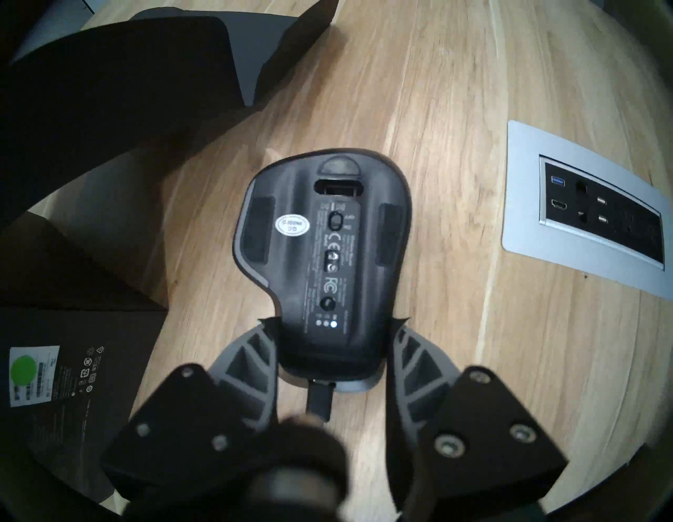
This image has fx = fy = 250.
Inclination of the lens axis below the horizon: 80 deg
